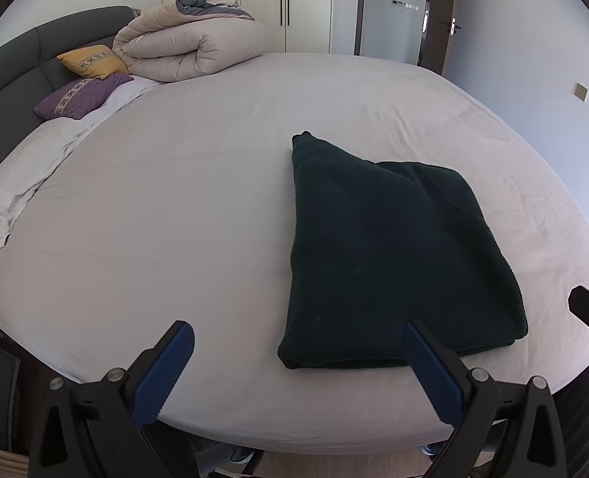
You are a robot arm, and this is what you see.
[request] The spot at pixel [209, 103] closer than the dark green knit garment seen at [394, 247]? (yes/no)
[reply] No.
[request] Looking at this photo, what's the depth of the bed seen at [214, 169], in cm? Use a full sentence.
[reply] The bed seen at [214, 169] sits 30.8 centimeters from the camera.
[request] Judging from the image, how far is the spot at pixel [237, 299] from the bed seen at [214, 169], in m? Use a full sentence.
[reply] Measured point to point, the spot at pixel [237, 299] and the bed seen at [214, 169] are 0.190 meters apart.
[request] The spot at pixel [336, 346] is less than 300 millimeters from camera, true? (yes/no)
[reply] Yes.
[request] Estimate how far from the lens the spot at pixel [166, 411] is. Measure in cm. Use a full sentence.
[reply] In this image, the depth of the spot at pixel [166, 411] is roughly 13.0 centimeters.
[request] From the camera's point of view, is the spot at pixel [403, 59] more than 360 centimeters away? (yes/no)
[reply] No.
